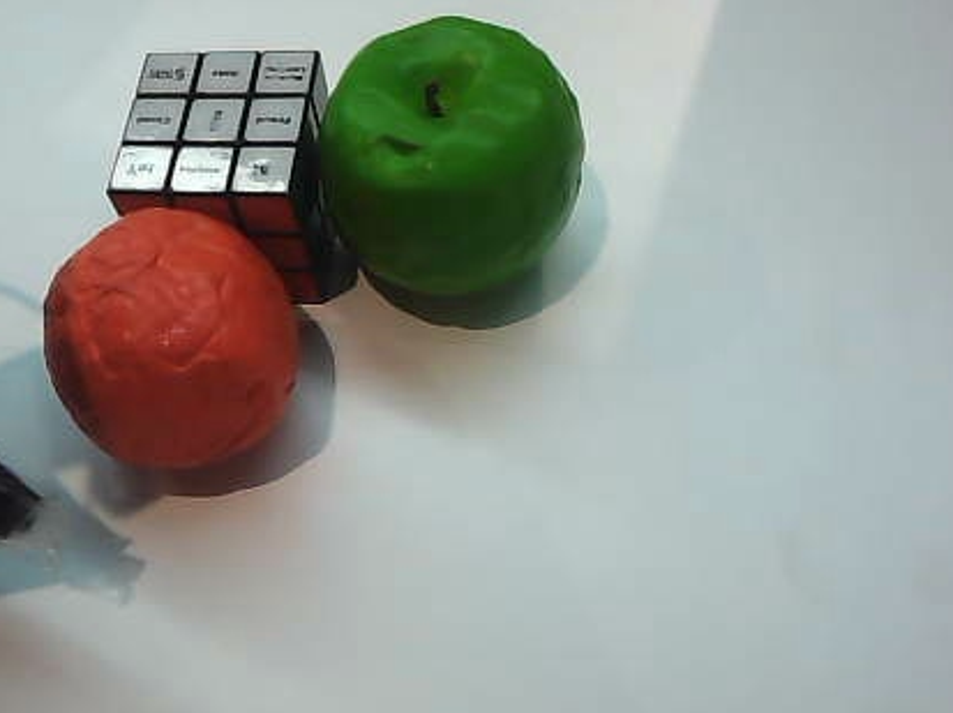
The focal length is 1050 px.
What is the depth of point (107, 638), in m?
0.307
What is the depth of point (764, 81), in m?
0.365
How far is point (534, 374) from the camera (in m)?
0.326
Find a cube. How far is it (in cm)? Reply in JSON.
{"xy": [220, 141], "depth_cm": 31.2}
